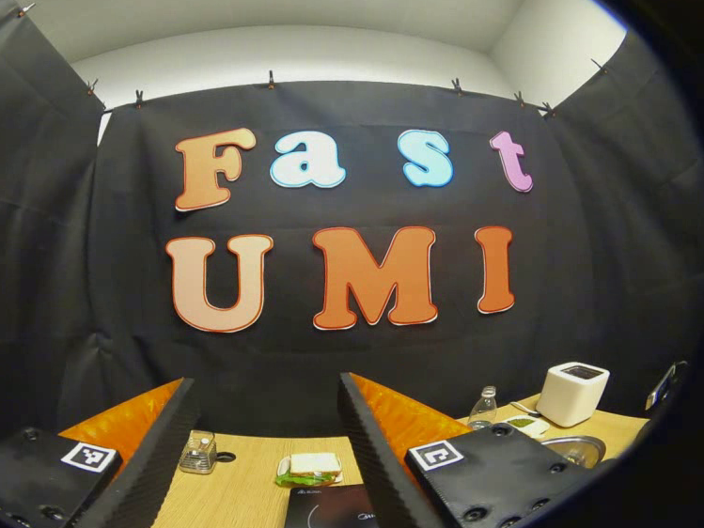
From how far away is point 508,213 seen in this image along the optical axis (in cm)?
102.7

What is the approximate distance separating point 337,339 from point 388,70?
1.834 meters

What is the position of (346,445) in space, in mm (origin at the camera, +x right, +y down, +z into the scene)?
(31, 573, 706)

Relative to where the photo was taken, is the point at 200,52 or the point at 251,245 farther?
the point at 200,52

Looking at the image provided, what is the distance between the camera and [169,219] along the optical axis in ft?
2.753

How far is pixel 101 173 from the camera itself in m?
0.768

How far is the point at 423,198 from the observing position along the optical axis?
98.3 centimetres

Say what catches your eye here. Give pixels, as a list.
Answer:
- table (224,505)

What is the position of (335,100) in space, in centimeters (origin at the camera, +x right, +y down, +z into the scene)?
(-2.2, -74.6, 106.6)

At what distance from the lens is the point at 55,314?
0.500 meters

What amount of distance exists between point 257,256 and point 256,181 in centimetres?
29.4

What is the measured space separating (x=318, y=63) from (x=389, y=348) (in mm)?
1788

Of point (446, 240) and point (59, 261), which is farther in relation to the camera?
point (446, 240)

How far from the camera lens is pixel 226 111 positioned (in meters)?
0.982

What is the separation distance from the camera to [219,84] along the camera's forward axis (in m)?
1.110

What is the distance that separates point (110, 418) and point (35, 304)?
0.758m

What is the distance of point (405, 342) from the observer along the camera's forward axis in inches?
34.42

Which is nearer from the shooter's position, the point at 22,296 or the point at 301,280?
the point at 22,296
